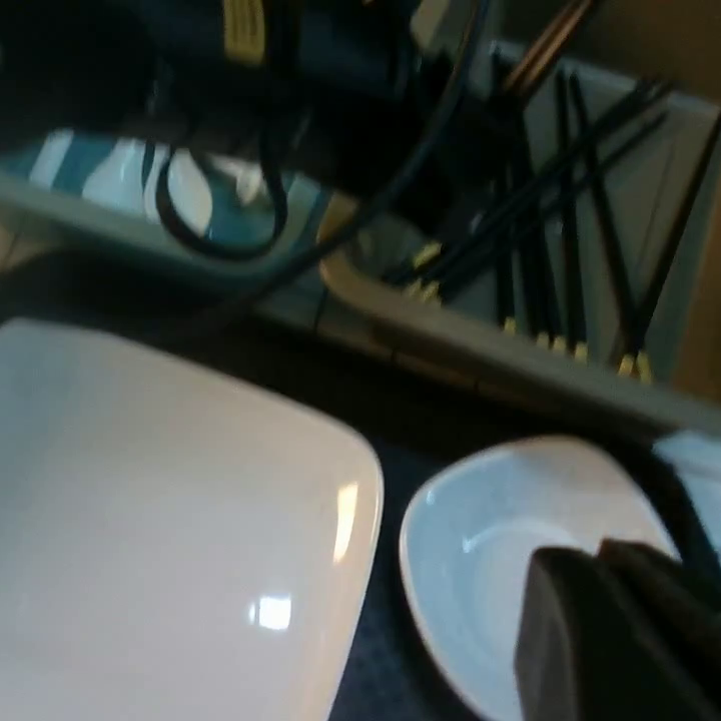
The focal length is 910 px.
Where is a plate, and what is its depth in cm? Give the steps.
Position in the image: (541, 492)
Edge pixels: (427, 648), (611, 458)
Apparent size = sqrt((611 - 427)**2 + (648 - 458)**2) = 264 px
True size ~ 13.4 cm
Depth = focal length * true size / apparent size = 910 * 13.4 / 264 = 46.2 cm
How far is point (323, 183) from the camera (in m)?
0.333
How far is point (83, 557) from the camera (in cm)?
45.8
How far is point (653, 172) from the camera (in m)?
0.562
